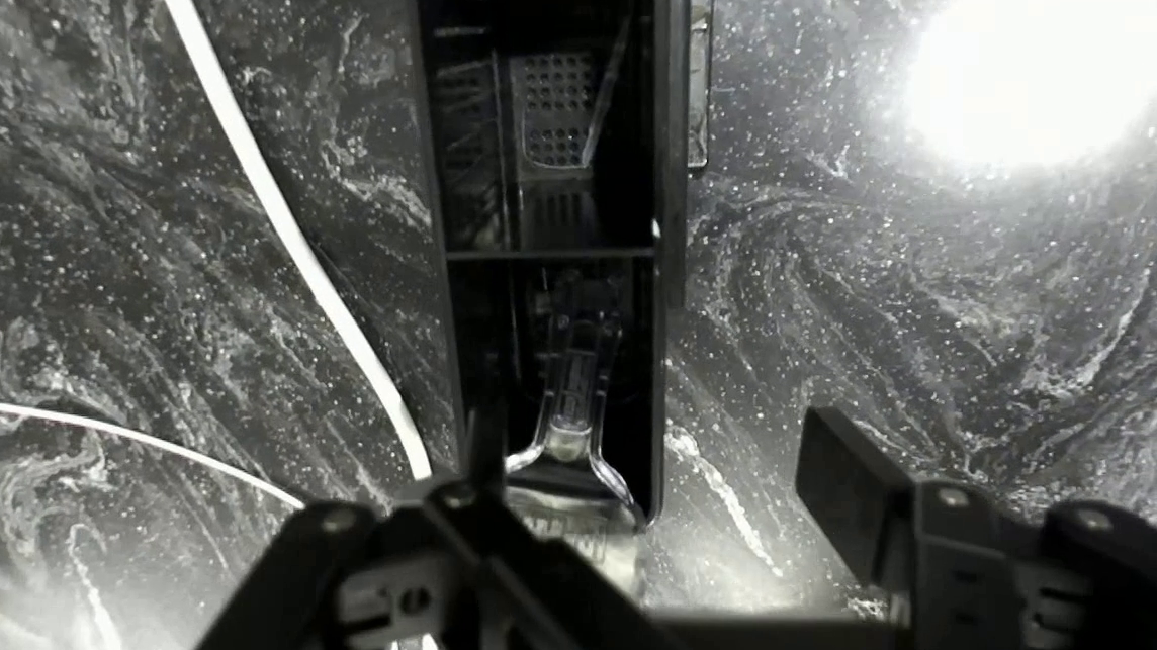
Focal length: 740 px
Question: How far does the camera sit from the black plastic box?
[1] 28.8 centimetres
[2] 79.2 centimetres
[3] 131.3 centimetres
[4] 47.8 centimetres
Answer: 1

